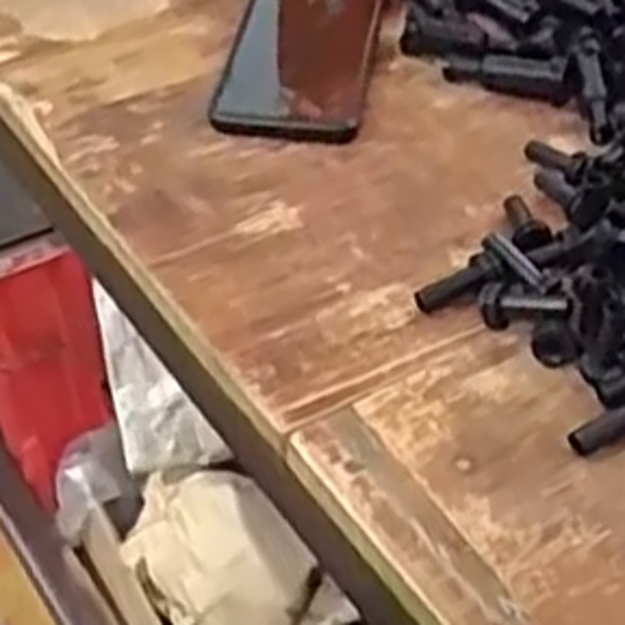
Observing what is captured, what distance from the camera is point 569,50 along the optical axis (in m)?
0.663

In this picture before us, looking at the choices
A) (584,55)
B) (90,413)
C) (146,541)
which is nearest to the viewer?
(584,55)

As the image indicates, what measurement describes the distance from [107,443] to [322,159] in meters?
0.561

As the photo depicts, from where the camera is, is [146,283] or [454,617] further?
[146,283]

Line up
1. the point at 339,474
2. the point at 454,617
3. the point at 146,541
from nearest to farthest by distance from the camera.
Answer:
the point at 454,617 < the point at 339,474 < the point at 146,541

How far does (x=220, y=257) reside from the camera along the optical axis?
1.896 ft

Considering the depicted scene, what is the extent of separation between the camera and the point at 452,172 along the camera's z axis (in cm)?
62.7

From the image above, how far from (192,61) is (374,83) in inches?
3.81

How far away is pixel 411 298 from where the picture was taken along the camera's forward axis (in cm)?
55.9

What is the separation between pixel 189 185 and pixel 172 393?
0.315 m

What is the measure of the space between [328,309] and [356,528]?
0.108 m

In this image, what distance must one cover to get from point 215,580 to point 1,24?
1.545 feet

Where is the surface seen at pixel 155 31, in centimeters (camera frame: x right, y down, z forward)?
(-8.6, -15.4, 72.1)

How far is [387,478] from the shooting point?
488mm

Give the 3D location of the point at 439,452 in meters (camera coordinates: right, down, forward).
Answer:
(0.048, 0.052, 0.497)

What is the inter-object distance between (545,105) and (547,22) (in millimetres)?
58

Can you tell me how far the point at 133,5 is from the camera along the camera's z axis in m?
0.747

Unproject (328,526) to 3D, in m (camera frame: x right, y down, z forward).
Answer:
(0.007, 0.080, 0.504)

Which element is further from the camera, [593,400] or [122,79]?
[122,79]

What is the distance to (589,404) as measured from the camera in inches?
20.20

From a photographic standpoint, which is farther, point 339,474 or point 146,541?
point 146,541

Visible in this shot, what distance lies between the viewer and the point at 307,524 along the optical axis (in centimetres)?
51.8

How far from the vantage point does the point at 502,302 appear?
540 mm
